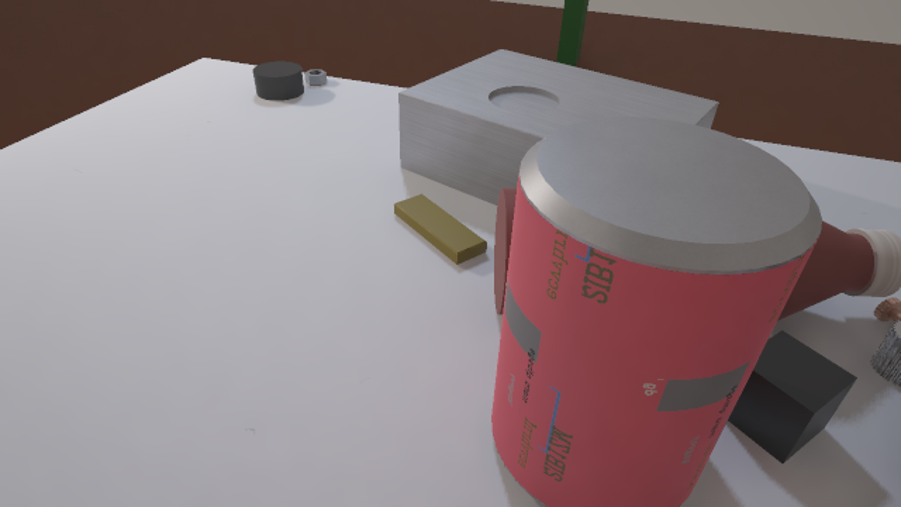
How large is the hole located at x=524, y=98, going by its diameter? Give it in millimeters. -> 43 millimeters.
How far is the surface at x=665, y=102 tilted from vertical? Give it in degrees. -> 90°.
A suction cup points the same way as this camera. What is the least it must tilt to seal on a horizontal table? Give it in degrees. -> 54°.
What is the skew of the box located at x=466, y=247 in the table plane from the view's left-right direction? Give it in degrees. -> 53°.
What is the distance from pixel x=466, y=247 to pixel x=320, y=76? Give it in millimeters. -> 269 millimeters.
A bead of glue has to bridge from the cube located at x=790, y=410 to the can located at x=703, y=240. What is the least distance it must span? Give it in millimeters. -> 15 millimeters.
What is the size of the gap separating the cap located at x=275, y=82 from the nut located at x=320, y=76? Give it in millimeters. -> 7 millimeters.
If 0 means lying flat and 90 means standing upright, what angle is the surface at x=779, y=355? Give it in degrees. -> 0°.
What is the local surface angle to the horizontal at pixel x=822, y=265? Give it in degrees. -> 61°.
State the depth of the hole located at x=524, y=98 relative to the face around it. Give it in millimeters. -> 3 millimeters.
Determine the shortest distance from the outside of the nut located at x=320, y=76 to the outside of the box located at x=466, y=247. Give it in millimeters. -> 210 millimeters.
